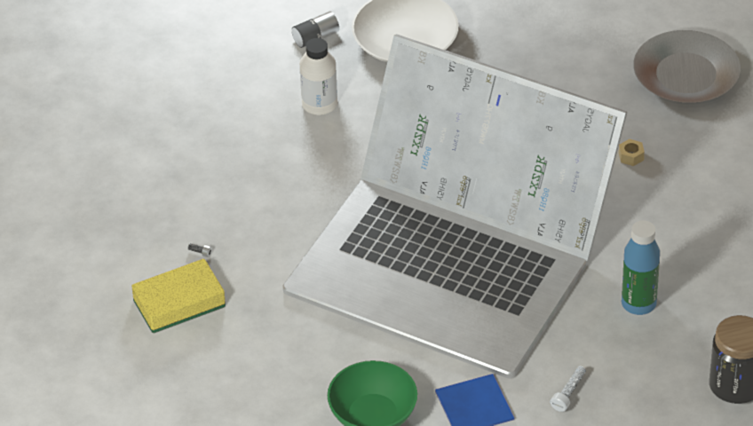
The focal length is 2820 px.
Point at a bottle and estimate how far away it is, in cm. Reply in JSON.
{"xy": [318, 78], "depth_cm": 387.9}
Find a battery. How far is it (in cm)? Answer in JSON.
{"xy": [315, 28], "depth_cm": 401.1}
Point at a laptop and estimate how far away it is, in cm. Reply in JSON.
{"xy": [465, 209], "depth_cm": 376.5}
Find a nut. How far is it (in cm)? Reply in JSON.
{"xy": [631, 147], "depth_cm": 385.8}
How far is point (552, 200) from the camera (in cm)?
371.0
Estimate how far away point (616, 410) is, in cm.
354.2
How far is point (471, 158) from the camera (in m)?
3.747
